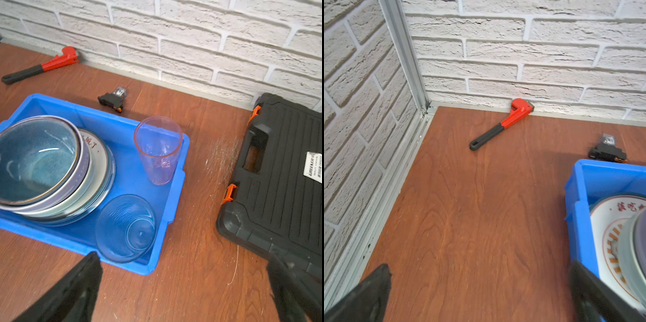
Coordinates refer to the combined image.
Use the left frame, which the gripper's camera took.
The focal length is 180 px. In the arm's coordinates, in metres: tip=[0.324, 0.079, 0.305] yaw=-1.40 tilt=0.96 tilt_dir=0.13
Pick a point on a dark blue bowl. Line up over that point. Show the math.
Dark blue bowl: pixel (29, 161)
Spot straight below the gripper: (173, 260)
Offset right in the picture: about -0.269 m
Offset up in the picture: about 0.152 m
Picture right, in the arm's axes = (cos(yaw), sin(yaw)) = (cos(-1.40), sin(-1.40)) = (0.170, -0.985)
Picture up, in the arm's axes = (-sin(yaw), cos(yaw)) = (0.985, 0.170)
Move = offset right * picture right + offset up * picture up = -0.269 * (0.170, -0.985) + 0.152 * (0.985, 0.170) = (0.104, 0.291) m
Target = tip + move = (0.324, 0.079) + (0.104, 0.291) = (0.428, 0.370) m
Distance to move = sqrt(0.104^2 + 0.291^2) = 0.309 m
Lined up before the move (within 0.02 m)? 0.309 >= 0.02, so no
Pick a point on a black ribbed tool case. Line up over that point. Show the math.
Black ribbed tool case: pixel (304, 189)
Spot straight below the gripper: (173, 260)
Offset right in the picture: about 0.260 m
Offset up in the picture: about 0.115 m
Picture right, in the arm's axes = (cos(yaw), sin(yaw)) = (cos(-1.40), sin(-1.40)) = (0.170, -0.985)
Picture up, in the arm's axes = (-sin(yaw), cos(yaw)) = (0.985, 0.170)
Move = offset right * picture right + offset up * picture up = 0.260 * (0.170, -0.985) + 0.115 * (0.985, 0.170) = (0.157, -0.237) m
Target = tip + move = (0.324, 0.079) + (0.157, -0.237) = (0.481, -0.158) m
Distance to move = sqrt(0.157^2 + (-0.237)^2) = 0.284 m
Lined up before the move (within 0.02 m)? 0.284 >= 0.02, so no
